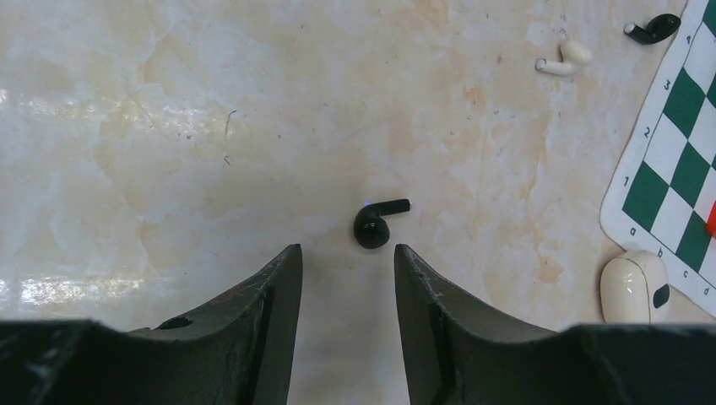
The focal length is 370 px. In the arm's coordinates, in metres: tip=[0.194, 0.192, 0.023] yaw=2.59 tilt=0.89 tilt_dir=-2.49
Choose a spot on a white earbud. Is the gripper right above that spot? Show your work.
White earbud: at (575, 52)
Where the gripper would land: (336, 249)
Gap right in the image ≈ 0.132 m
Gap up in the image ≈ 0.101 m
Image right, in the arm's axes = (cos(yaw), sin(yaw)) = (cos(2.59), sin(2.59)) = (-0.852, 0.524)
Image up, in the arm's axes = (-sin(yaw), cos(yaw)) = (-0.524, -0.852)
Move = gap right × image right + gap up × image up = 0.132 × (-0.852, 0.524) + 0.101 × (-0.524, -0.852) = (-0.165, -0.017) m
New position = tip + move = (0.194, 0.192) + (-0.165, -0.017) = (0.029, 0.175) m
Length of the move = √((-0.165)² + (-0.017)²) = 0.166 m
Lined up (within 0.02 m)? 0.166 ≥ 0.02, so no
